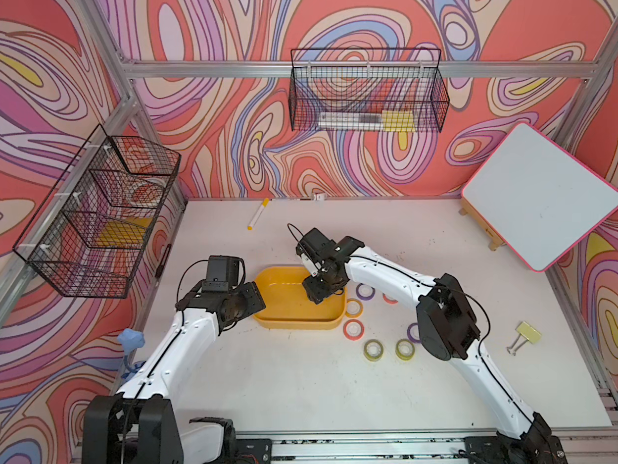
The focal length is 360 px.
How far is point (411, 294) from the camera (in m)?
0.618
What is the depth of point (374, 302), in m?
0.985
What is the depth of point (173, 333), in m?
0.530
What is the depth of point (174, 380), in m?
0.467
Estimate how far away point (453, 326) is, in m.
0.621
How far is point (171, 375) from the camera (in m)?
0.466
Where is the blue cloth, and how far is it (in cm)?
(131, 340), 67.0 cm
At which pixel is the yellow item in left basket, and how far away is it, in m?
(124, 232), 0.725 m
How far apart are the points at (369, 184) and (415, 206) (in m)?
0.170
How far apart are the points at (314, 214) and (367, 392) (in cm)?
57.4
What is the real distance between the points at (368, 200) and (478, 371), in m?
0.731
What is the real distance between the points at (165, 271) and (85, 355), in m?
0.313
